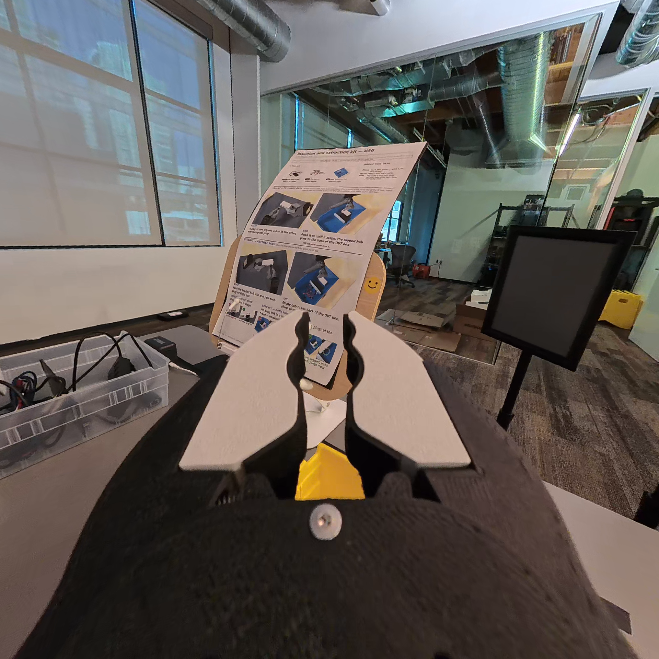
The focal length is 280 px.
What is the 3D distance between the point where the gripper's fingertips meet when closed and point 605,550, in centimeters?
51.5

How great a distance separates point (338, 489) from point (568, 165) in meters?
5.91

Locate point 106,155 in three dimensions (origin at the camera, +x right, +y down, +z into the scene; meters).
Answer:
(-1.949, -1.517, 2.417)

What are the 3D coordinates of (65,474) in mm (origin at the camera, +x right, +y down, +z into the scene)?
(-384, 211, 403)

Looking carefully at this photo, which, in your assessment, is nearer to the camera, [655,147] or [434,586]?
[434,586]

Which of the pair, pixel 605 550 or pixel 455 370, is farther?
pixel 455 370

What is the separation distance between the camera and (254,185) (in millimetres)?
3248

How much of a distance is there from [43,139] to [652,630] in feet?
11.64

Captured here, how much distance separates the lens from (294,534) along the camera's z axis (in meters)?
0.05

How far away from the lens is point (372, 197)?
1.426 feet

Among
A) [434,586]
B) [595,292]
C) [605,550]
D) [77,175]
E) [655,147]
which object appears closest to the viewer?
[434,586]

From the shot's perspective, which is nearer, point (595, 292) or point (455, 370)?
point (595, 292)

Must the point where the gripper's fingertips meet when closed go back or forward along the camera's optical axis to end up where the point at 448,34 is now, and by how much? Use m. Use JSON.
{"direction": "forward", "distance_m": 1.896}

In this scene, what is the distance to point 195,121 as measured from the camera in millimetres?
2945

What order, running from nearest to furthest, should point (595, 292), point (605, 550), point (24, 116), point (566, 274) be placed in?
1. point (605, 550)
2. point (595, 292)
3. point (566, 274)
4. point (24, 116)

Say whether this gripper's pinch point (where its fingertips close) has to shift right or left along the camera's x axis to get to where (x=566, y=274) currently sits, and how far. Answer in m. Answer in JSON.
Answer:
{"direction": "right", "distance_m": 0.548}

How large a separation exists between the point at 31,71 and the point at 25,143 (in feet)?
1.59

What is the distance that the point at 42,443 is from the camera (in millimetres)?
410

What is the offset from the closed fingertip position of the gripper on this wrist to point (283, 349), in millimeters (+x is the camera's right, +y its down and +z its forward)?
(-15, 14, -44)

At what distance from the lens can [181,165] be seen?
2.94 metres

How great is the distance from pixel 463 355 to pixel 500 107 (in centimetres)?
401.5

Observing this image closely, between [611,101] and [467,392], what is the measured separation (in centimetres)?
361.7

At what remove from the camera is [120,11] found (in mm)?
2262

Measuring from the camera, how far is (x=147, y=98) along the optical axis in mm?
2556

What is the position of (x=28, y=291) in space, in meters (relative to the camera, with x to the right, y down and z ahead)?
(-2.357, -0.300, 2.166)

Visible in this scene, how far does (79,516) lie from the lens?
0.35m

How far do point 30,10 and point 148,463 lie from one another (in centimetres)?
351.3
